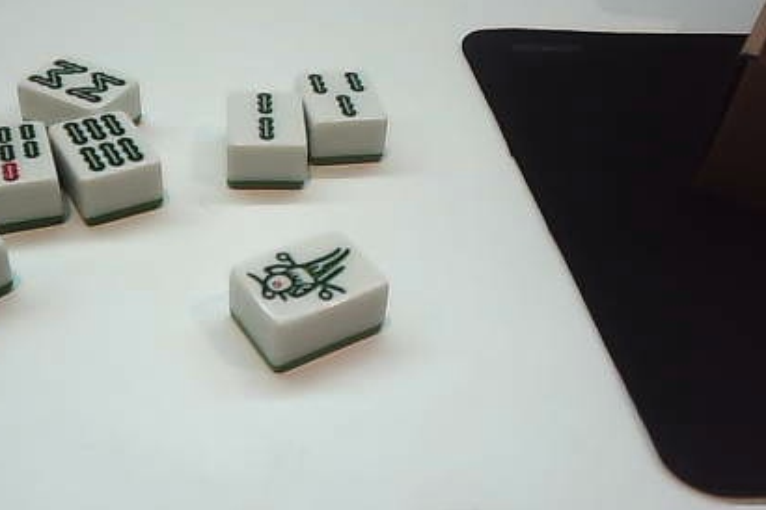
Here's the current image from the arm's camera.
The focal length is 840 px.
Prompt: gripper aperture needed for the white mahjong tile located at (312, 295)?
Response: It's about 5 centimeters across.

